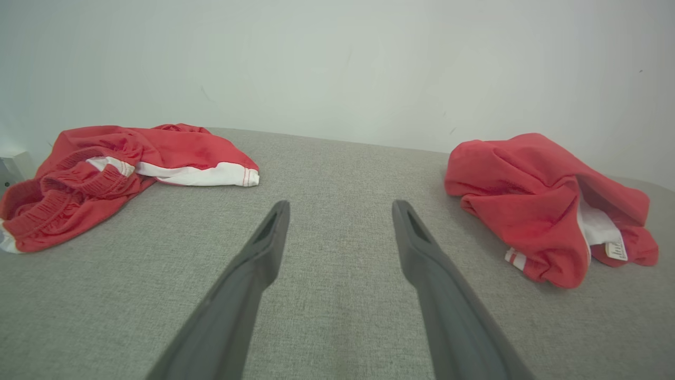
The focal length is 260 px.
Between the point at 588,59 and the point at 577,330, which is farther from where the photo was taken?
the point at 588,59

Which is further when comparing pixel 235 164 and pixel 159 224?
pixel 235 164

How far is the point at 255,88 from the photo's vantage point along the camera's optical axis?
56.8 centimetres

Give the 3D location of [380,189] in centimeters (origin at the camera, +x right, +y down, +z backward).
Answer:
(5.4, -1.5, -31.1)

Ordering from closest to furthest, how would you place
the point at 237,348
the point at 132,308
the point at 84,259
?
the point at 237,348 < the point at 132,308 < the point at 84,259

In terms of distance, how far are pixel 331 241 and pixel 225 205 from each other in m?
0.119

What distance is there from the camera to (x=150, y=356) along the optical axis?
152mm

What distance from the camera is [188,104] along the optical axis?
588mm

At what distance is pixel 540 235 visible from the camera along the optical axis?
0.209 meters

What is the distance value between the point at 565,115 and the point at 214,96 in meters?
0.822

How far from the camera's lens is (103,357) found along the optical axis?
14.8 centimetres

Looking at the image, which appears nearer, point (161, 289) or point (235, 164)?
point (161, 289)

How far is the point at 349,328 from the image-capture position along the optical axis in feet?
0.582

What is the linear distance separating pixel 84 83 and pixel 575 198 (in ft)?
3.037

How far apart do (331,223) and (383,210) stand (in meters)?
0.062

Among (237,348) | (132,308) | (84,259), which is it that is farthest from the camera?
(84,259)

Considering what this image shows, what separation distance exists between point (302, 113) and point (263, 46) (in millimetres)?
156

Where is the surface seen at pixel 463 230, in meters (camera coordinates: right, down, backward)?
(0.133, 0.031, -0.262)

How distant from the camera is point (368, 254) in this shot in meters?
0.226

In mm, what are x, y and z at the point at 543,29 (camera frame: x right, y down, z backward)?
(421, -349, -485)

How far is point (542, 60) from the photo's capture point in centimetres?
51.5

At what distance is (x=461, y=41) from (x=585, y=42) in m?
0.266

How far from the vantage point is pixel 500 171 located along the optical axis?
0.731ft
